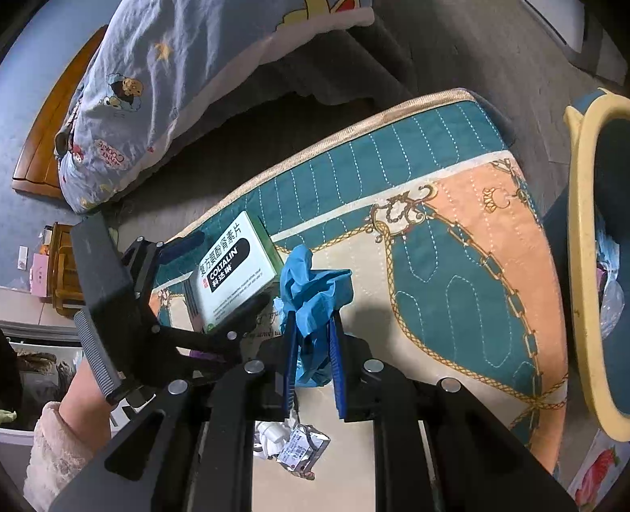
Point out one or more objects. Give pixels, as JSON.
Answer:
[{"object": "bin", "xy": [591, 279]}]

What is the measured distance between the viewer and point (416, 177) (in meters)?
0.154

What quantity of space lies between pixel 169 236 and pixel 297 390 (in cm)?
79.7

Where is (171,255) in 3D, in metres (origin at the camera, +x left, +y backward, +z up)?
(0.142, -0.217, 0.001)

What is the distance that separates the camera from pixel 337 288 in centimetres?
12.4

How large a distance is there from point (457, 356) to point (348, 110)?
0.499m

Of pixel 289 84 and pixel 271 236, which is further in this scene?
pixel 289 84

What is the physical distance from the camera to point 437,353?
13.3 centimetres

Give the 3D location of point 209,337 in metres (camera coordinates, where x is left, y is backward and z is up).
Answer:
(0.078, -0.165, -0.060)

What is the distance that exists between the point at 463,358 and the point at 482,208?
0.094 meters

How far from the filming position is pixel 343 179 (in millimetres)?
184

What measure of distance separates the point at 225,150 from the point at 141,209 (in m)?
0.666

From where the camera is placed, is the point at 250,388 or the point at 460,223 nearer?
the point at 250,388

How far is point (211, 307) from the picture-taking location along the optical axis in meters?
0.219

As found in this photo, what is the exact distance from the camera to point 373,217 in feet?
0.553

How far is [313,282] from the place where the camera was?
12.0cm

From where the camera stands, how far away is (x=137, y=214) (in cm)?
101.6

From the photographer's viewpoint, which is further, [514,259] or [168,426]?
[514,259]
